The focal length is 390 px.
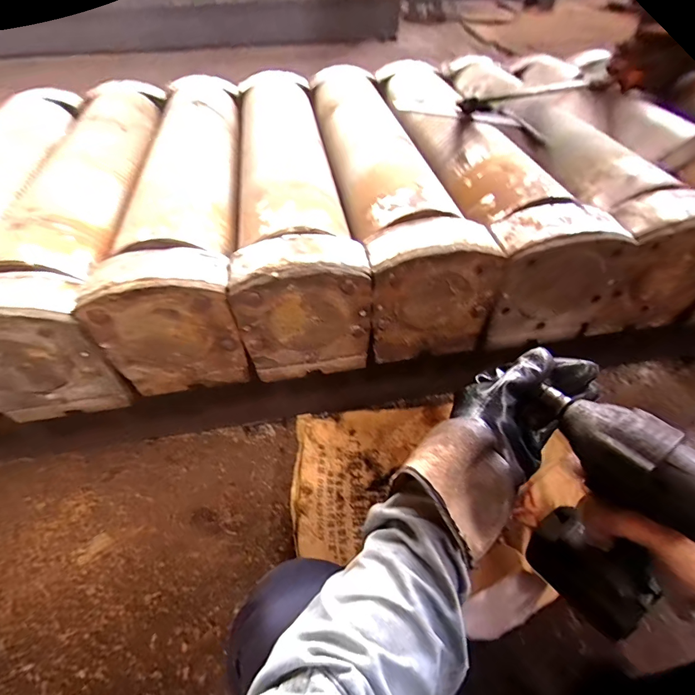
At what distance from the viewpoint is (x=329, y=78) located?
869 millimetres

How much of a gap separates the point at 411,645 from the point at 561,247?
17.09 inches

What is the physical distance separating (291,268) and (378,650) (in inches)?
13.12

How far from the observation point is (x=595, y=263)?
48.4cm

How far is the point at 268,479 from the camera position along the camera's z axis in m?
0.879

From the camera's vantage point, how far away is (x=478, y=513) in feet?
1.043

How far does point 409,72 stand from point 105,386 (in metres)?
0.864

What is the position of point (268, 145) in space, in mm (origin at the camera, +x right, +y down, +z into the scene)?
(-150, -386, 740)

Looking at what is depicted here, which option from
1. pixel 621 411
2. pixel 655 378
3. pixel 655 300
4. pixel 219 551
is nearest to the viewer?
pixel 621 411

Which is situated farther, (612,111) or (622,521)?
(612,111)

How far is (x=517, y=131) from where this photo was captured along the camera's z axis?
733mm

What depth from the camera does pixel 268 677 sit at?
0.242 meters

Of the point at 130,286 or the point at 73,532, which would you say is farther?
the point at 73,532

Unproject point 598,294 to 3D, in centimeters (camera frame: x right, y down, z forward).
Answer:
(35.4, -7.5, 54.7)

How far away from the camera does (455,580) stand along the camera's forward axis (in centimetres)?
29.9

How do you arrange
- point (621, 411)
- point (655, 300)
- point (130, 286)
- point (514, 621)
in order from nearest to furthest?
point (621, 411) < point (130, 286) < point (655, 300) < point (514, 621)

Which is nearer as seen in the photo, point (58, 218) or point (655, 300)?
point (58, 218)

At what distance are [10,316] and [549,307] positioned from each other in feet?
2.105

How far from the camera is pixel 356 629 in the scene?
25.2 cm

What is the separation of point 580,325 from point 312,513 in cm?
60.2

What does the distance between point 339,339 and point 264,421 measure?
54.0 centimetres

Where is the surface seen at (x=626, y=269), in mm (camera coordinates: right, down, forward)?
(370, -104, 513)

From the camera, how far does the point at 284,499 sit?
2.789 feet
